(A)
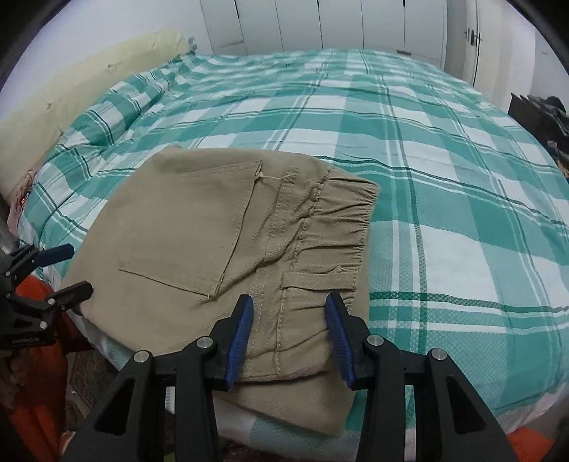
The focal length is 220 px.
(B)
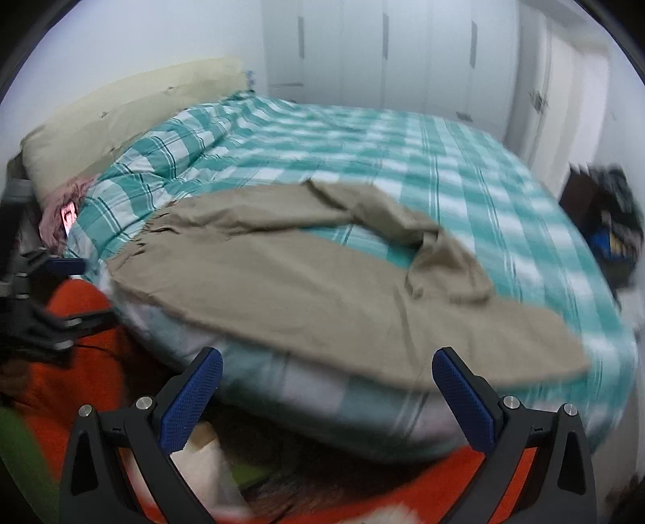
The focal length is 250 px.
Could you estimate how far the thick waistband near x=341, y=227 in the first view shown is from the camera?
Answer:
Around 14.4cm.
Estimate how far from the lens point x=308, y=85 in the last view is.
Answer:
Around 186.1cm.
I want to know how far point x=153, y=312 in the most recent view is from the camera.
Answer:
Around 35.0cm.
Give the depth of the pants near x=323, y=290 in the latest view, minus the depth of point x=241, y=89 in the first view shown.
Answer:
-17.0cm.
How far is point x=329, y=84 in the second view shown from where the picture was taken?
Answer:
Around 181.0cm.
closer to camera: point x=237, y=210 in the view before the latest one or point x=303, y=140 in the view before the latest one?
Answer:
Point x=237, y=210 in the view before the latest one.
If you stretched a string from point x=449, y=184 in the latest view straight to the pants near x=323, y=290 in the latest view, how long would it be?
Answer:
Around 52.4cm.
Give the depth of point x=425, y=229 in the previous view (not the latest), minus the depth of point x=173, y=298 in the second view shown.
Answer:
-16.7cm.
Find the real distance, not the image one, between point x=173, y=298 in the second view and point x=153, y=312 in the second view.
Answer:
Around 5.8cm.
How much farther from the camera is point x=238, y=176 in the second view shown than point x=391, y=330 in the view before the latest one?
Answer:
54.8cm.
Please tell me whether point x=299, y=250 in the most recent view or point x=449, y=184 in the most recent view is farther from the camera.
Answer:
Point x=449, y=184 in the most recent view.
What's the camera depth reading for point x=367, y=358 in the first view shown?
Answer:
Around 6.9cm.
